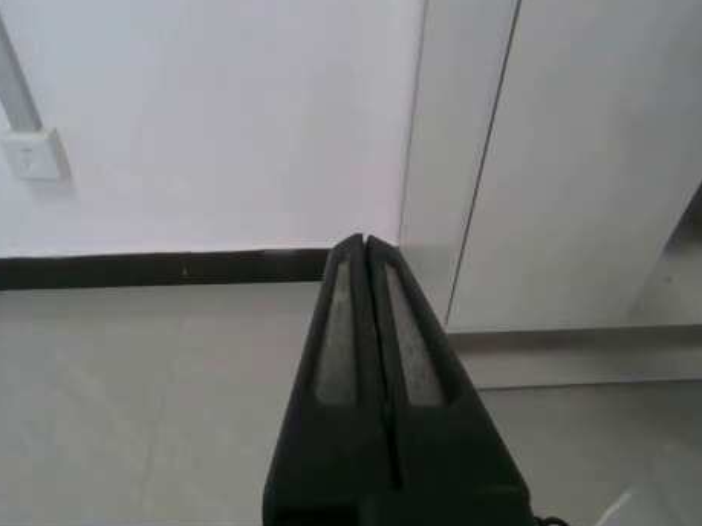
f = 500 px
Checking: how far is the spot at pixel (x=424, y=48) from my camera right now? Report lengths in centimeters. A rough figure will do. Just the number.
51
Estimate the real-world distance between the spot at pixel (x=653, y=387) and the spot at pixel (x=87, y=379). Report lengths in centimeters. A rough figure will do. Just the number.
68
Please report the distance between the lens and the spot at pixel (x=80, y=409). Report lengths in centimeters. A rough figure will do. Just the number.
54
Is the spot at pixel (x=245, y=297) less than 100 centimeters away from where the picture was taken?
yes
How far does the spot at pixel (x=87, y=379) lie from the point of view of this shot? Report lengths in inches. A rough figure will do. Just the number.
22
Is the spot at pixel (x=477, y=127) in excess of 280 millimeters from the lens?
yes
